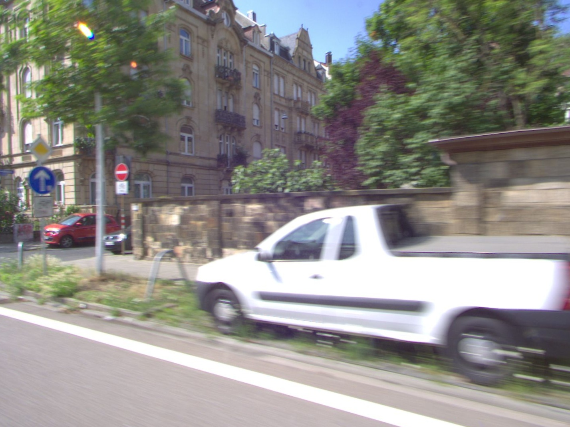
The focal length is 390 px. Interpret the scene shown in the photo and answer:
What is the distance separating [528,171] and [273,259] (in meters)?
4.89

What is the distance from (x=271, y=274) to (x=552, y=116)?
1799cm

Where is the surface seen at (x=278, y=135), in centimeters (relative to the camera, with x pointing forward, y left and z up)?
(4063, 64, 777)

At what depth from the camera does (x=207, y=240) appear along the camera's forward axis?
10.6 m

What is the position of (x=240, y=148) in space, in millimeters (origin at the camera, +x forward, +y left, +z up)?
(34891, 3975, 5573)

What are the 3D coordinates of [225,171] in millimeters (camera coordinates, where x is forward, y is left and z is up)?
(32475, 4930, 3335)

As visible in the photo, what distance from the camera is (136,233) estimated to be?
476 inches

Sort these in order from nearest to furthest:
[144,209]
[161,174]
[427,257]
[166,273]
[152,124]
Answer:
1. [427,257]
2. [152,124]
3. [166,273]
4. [144,209]
5. [161,174]

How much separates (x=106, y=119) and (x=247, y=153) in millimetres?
28014

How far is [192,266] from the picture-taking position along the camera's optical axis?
1027 centimetres

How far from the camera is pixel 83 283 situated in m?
7.44

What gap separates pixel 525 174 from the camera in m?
6.69

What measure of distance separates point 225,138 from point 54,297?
2769 cm

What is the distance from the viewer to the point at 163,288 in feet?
24.1

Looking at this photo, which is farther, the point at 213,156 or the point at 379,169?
the point at 213,156

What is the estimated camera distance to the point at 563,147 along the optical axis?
253 inches

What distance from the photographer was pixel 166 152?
29.7ft

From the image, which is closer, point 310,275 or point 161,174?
point 310,275

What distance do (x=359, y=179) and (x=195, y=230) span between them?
5.69 meters

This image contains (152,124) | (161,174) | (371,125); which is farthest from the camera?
(161,174)

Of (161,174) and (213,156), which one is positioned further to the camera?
(213,156)

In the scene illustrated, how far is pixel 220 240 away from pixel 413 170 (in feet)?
17.0

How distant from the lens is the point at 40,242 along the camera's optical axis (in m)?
19.7
